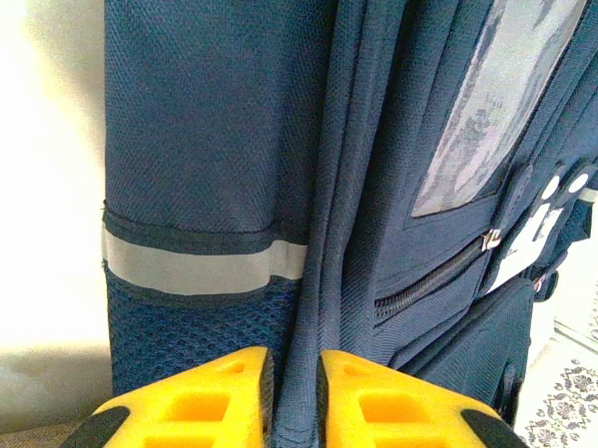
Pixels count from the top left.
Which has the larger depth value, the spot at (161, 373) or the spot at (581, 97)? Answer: That's the spot at (581, 97).
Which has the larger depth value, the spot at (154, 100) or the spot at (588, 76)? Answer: That's the spot at (588, 76).
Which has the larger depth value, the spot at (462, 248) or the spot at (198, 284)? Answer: That's the spot at (462, 248).
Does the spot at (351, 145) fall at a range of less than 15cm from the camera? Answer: yes
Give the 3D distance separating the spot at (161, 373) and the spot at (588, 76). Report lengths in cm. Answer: Best guess: 20.0cm.
